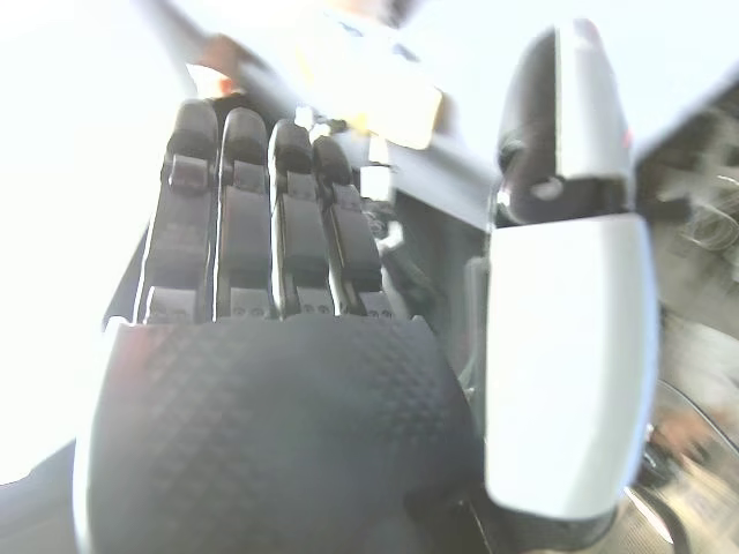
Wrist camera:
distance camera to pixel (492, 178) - 54.0 cm.
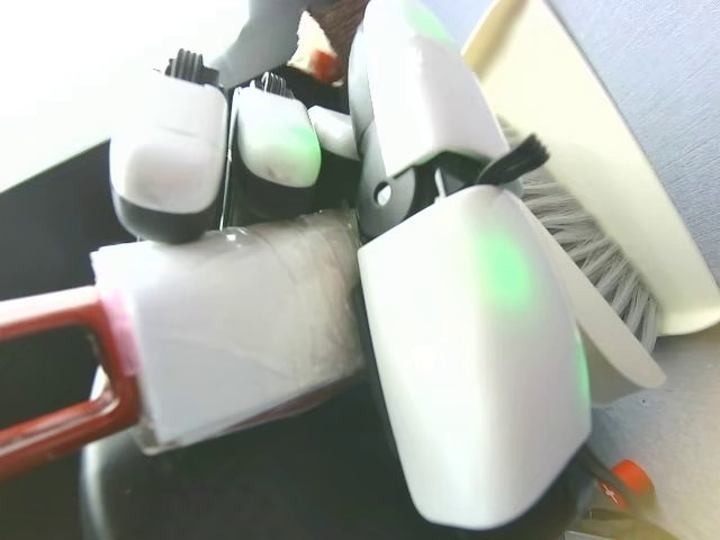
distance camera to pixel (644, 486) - 30.0 cm.
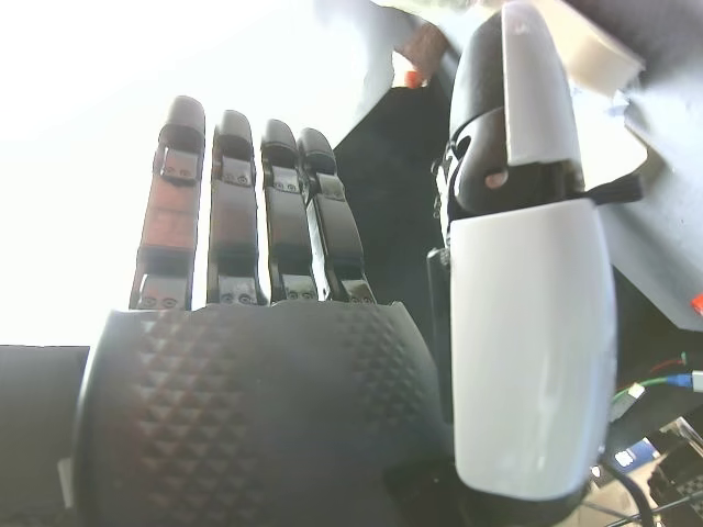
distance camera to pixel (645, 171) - 30.4 cm.
